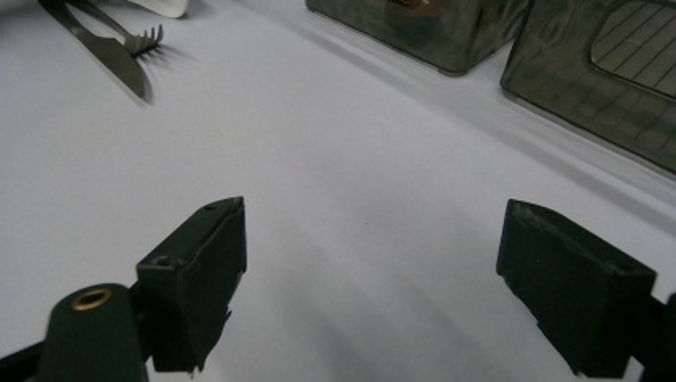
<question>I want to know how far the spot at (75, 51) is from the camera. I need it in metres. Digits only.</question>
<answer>0.258</answer>
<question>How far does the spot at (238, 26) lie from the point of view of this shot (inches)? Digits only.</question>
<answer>10.4</answer>
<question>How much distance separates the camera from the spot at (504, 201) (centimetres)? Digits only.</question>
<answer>14.9</answer>
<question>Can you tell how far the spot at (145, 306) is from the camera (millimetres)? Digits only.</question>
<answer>63</answer>
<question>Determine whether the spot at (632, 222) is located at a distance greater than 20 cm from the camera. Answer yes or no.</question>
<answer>no</answer>
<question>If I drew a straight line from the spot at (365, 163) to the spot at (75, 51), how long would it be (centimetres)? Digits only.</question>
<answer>24.6</answer>
